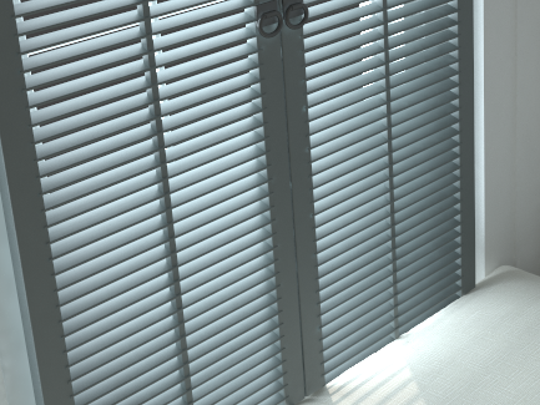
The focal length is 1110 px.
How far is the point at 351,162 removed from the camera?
1620mm

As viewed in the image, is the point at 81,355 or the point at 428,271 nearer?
the point at 81,355

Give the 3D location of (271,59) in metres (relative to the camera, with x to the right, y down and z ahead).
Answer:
(0.00, -0.19, 1.43)

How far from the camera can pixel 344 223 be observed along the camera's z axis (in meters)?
1.63

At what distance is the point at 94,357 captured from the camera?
1350 millimetres

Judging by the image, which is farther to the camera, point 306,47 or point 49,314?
point 306,47

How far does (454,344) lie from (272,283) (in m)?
0.33

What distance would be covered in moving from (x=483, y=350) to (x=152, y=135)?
0.65 meters

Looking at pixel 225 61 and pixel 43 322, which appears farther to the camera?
pixel 225 61

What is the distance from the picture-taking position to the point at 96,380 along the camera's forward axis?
1.35m

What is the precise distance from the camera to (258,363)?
61.1 inches

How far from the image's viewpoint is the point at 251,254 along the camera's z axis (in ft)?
4.92

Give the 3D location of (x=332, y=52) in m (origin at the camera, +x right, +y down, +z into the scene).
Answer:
(0.09, -0.21, 1.52)

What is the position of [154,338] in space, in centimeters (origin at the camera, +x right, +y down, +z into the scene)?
(-15, 17, 140)

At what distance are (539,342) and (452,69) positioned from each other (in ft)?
1.45

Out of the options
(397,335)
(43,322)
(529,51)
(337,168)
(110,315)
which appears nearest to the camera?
(43,322)

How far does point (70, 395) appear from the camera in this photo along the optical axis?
51.9 inches

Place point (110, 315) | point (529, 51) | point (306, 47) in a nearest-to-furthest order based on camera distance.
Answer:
point (110, 315) < point (306, 47) < point (529, 51)

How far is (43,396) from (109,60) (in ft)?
1.31

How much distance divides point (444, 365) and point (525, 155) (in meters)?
0.51

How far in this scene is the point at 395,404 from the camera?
1.56m

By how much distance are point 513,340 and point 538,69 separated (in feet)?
1.73

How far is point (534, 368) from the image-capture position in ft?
5.27
